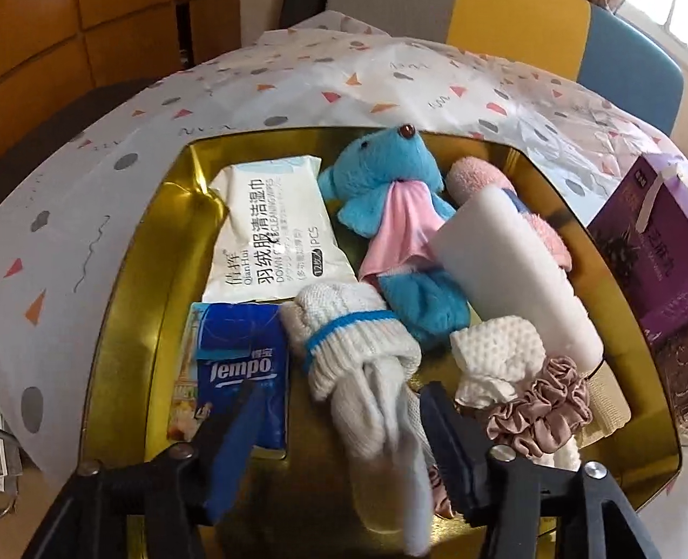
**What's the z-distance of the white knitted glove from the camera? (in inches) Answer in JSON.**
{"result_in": 5.1}

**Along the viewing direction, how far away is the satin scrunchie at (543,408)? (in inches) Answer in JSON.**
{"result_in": 4.3}

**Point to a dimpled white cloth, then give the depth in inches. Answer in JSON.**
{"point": [494, 359], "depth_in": 5.1}

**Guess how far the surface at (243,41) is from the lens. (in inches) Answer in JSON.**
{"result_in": 45.7}

